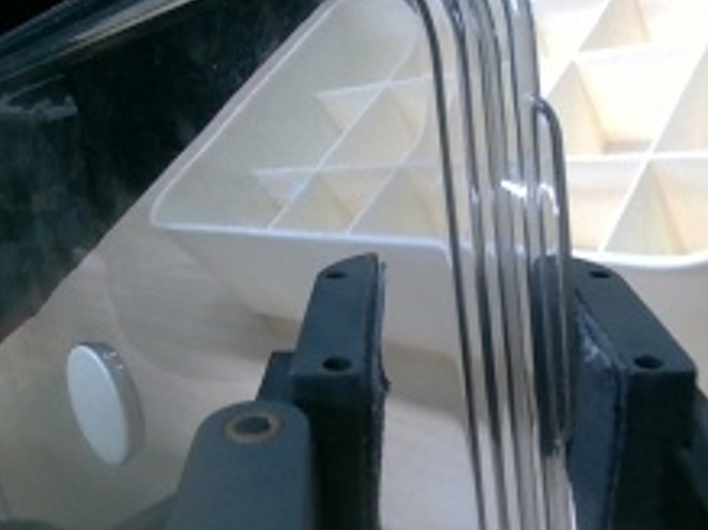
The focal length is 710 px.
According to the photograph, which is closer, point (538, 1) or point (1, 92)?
point (1, 92)

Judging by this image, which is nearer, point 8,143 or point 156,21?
point 156,21

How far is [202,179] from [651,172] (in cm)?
14.0

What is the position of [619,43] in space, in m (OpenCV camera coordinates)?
(0.118, -0.098, 0.305)

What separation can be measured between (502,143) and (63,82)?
174 mm

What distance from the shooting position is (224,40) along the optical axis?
16.9 centimetres

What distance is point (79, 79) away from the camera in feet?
0.697

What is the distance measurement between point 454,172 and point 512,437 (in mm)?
36

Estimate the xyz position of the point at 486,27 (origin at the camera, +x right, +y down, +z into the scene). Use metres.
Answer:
(0.017, -0.030, 0.087)

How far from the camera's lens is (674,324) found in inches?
6.72

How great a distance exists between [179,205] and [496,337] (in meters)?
0.146

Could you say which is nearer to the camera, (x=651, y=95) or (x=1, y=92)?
(x=1, y=92)

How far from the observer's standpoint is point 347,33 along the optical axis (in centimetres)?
14.6

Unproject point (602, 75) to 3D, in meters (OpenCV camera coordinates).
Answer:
(0.102, -0.077, 0.281)

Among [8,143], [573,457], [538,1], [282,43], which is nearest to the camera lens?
[573,457]

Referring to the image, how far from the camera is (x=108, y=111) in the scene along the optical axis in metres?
0.211

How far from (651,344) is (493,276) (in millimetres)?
21

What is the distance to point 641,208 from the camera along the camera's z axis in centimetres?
21.9

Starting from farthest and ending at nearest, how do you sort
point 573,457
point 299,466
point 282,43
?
1. point 282,43
2. point 573,457
3. point 299,466

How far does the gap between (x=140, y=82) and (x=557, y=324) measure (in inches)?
5.82

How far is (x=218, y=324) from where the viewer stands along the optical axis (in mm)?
212

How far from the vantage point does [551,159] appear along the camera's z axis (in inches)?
3.52

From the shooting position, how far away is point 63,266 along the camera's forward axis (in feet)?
0.843
